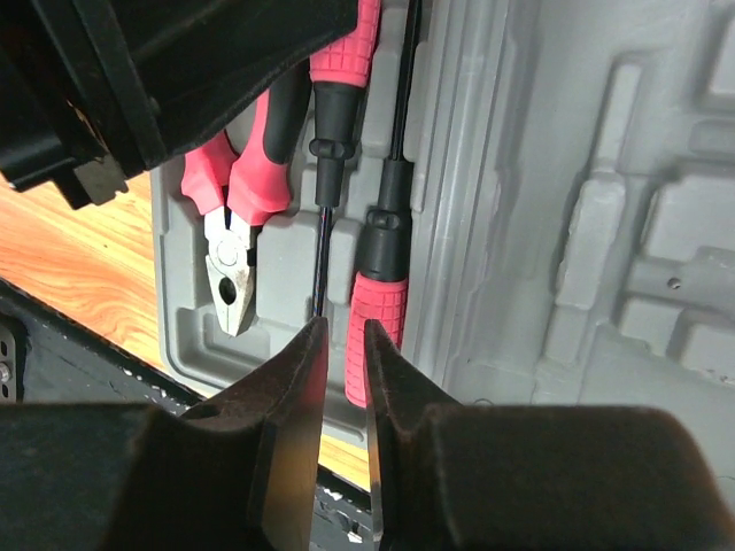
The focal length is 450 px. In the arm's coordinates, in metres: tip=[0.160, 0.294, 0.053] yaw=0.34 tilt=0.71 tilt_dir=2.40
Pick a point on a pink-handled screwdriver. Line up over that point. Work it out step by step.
Pink-handled screwdriver: pixel (340, 66)
Spot straight below the gripper: (364, 314)
Gap right in the image ≈ -0.008 m
Gap up in the image ≈ 0.086 m
Image right, in the arm's axes = (cos(yaw), sin(yaw)) = (cos(0.34), sin(0.34)) = (0.943, 0.333)
Image up, in the arm's axes = (-sin(yaw), cos(yaw)) = (-0.333, 0.943)
Move = gap right · image right + gap up · image up = -0.008 · (0.943, 0.333) + 0.086 · (-0.333, 0.943) = (-0.036, 0.078) m
Target = tip + move = (0.160, 0.294) + (-0.036, 0.078) = (0.124, 0.372) m
Length of the move = √((-0.036)² + 0.078²) = 0.086 m
Lined up before the move (within 0.02 m)? 0.086 ≥ 0.02, so no
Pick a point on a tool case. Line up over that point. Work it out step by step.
Tool case: pixel (570, 132)
Spot straight below the gripper: (364, 314)
Gap right in the image ≈ 0.063 m
Gap up in the image ≈ 0.065 m
Image right, in the arm's axes = (cos(yaw), sin(yaw)) = (cos(0.34), sin(0.34)) = (0.943, 0.333)
Image up, in the arm's axes = (-sin(yaw), cos(yaw)) = (-0.333, 0.943)
Move = gap right · image right + gap up · image up = 0.063 · (0.943, 0.333) + 0.065 · (-0.333, 0.943) = (0.038, 0.082) m
Target = tip + move = (0.160, 0.294) + (0.038, 0.082) = (0.198, 0.376) m
Length of the move = √(0.038² + 0.082²) = 0.090 m
Lined up before the move (within 0.02 m)? 0.090 ≥ 0.02, so no
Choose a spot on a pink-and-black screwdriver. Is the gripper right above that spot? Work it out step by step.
Pink-and-black screwdriver: pixel (384, 246)
Spot straight below the gripper: (364, 314)
Gap right in the image ≈ 0.006 m
Gap up in the image ≈ 0.026 m
Image right, in the arm's axes = (cos(yaw), sin(yaw)) = (cos(0.34), sin(0.34)) = (0.943, 0.333)
Image up, in the arm's axes = (-sin(yaw), cos(yaw)) = (-0.333, 0.943)
Move = gap right · image right + gap up · image up = 0.006 · (0.943, 0.333) + 0.026 · (-0.333, 0.943) = (-0.003, 0.027) m
Target = tip + move = (0.160, 0.294) + (-0.003, 0.027) = (0.157, 0.321) m
Length of the move = √((-0.003)² + 0.027²) = 0.027 m
Lined up (within 0.02 m)? 0.027 ≥ 0.02, so no
